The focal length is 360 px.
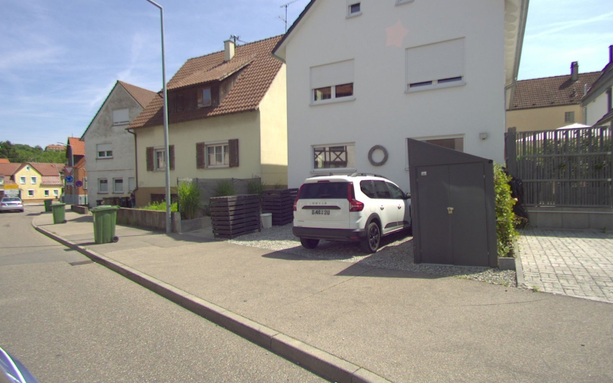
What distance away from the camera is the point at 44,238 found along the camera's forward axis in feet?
42.9

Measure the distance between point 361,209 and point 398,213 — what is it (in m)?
1.94

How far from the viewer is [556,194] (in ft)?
28.3

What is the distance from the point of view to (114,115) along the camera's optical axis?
1219 inches

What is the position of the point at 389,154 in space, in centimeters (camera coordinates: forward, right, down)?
(1231, 284, -125)

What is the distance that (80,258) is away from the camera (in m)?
8.70

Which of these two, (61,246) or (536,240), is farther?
(61,246)

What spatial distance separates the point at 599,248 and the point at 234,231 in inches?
316

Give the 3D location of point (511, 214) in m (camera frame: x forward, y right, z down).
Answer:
(5.91, 3.35, 0.37)

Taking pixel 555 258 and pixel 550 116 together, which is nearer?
pixel 555 258

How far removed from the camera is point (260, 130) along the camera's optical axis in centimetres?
1681

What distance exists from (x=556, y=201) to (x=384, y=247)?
4387 mm

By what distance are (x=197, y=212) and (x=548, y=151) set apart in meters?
11.0

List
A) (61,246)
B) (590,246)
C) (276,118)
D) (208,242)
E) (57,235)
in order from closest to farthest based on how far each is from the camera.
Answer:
(590,246) → (208,242) → (61,246) → (57,235) → (276,118)

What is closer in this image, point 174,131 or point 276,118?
point 276,118

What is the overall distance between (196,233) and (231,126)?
7205 mm

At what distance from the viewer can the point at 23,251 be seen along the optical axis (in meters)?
10.0

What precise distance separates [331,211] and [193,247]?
3.94 metres

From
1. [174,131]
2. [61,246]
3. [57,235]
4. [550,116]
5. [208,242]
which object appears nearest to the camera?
[208,242]

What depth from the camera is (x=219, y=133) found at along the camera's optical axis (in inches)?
709

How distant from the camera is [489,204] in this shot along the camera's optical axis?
5.50 metres

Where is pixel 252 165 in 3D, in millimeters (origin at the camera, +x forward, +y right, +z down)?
(17030, -2598, -1208)

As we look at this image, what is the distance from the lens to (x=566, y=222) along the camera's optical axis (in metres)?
8.47
